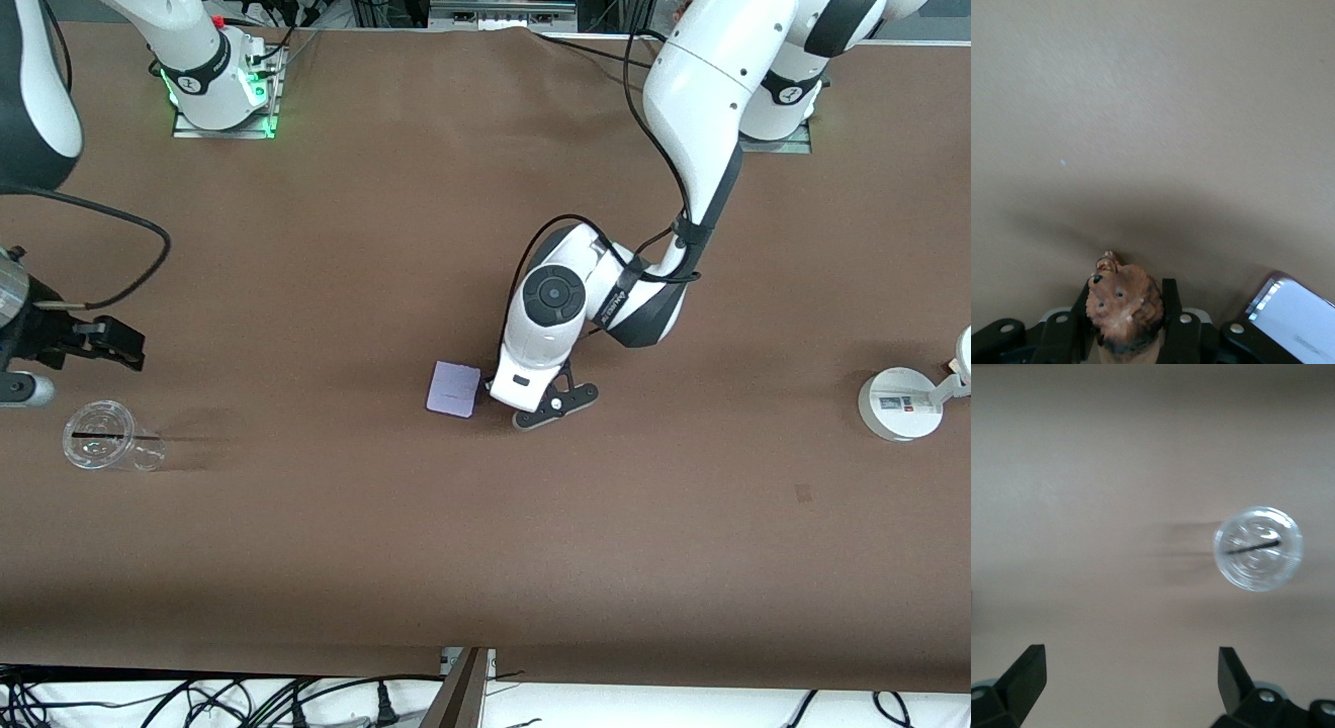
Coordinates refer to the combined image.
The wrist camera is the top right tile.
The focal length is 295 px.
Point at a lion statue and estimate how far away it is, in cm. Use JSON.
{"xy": [1125, 306], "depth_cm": 12.2}
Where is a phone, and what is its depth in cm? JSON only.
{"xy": [1314, 327], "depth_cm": 18.3}
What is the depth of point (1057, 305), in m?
0.182
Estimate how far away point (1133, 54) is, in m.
0.167
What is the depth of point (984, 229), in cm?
17.4
